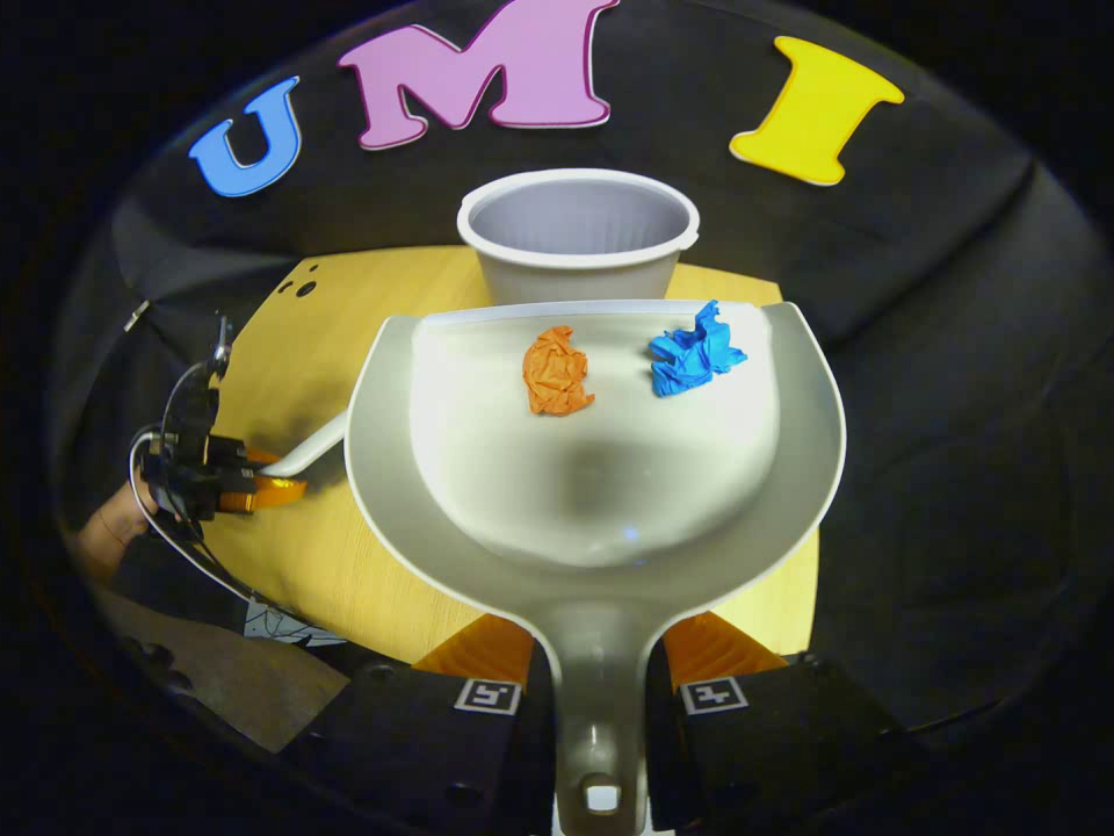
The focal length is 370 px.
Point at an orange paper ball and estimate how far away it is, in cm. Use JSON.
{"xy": [556, 370], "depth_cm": 17.8}
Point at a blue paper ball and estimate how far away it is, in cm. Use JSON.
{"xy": [695, 352], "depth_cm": 16.9}
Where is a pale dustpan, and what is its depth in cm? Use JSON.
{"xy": [595, 488], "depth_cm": 16.6}
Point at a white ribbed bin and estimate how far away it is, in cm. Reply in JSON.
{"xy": [578, 232], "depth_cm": 42.4}
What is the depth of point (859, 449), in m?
0.53
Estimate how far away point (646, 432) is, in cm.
17.5
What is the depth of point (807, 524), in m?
0.12
